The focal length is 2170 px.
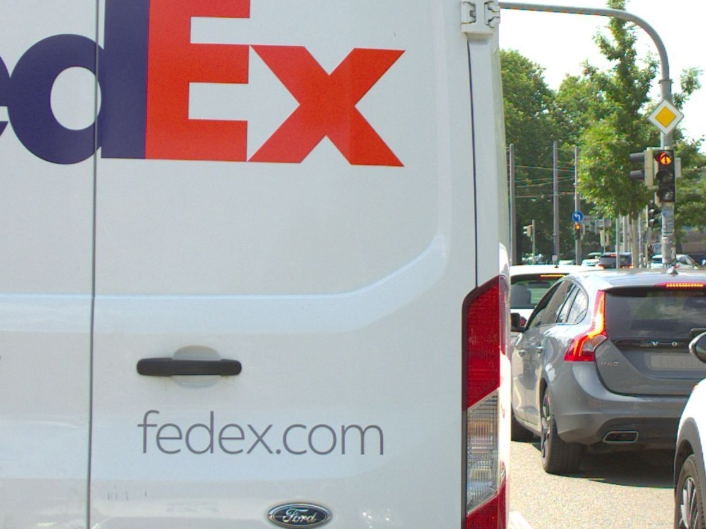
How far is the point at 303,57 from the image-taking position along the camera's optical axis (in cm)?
499

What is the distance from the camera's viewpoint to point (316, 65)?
5.00m

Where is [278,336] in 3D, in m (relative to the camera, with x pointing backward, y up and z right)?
(-4.91, -0.16, -0.17)

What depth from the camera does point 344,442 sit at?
4.90 m

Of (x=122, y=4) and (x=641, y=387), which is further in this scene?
(x=641, y=387)

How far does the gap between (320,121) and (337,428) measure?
2.31 feet

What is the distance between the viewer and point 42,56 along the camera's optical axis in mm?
4971

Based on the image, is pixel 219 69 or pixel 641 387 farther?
pixel 641 387

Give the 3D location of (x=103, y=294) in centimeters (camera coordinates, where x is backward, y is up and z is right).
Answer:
(-491, -7, -57)

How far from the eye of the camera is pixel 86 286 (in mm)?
4915

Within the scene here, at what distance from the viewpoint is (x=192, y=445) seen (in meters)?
4.90

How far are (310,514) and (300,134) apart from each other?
2.81 ft

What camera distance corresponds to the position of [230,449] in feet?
16.0

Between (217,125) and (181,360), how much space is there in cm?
54

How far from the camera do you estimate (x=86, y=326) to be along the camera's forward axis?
4.89m

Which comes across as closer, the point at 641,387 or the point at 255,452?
the point at 255,452

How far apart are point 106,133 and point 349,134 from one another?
557 mm

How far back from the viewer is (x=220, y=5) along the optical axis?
4959 mm

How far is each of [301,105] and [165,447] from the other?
0.84m

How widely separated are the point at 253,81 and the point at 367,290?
1.79 feet

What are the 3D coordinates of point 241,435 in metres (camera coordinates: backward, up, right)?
(-4.91, -0.39, -0.25)
